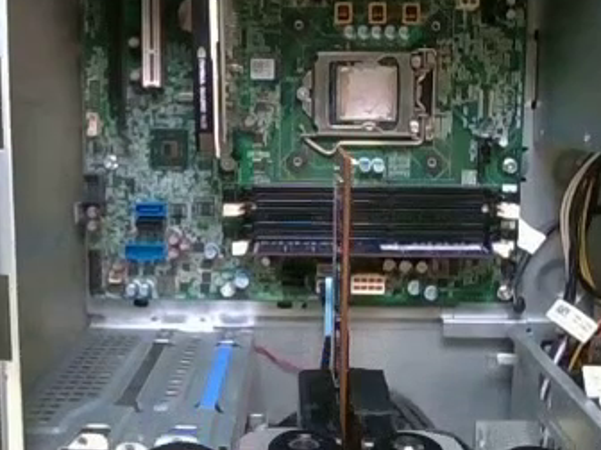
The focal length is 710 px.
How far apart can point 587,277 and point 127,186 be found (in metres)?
0.27

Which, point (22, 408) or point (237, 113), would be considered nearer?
point (22, 408)

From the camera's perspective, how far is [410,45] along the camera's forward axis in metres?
0.38

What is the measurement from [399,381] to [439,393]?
0.083 feet

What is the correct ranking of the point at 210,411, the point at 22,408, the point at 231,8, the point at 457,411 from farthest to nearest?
the point at 457,411
the point at 231,8
the point at 210,411
the point at 22,408

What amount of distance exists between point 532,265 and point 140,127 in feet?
0.78

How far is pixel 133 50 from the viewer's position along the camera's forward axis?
0.38 meters

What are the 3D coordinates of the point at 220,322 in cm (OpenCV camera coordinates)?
(-4.7, 5.7, 42.0)

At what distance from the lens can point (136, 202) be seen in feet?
1.29

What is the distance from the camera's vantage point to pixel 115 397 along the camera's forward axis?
12.62 inches

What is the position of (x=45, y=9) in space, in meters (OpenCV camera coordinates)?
(-0.125, -0.106, 0.337)

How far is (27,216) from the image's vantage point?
0.32 metres

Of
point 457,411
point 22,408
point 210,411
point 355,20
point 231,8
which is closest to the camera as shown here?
point 22,408

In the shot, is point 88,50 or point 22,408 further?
point 88,50

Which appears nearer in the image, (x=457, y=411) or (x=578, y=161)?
(x=578, y=161)

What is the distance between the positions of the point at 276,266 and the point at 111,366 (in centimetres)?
10.5

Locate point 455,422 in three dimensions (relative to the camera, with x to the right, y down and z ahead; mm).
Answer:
(94, 120, 441)

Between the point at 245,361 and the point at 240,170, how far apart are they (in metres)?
0.10

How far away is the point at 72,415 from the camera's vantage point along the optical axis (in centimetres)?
30.0

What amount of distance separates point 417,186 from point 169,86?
0.15 meters

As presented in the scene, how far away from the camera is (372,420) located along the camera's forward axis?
0.463ft

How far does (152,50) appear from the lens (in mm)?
370

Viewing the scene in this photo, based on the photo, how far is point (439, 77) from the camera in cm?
38.7
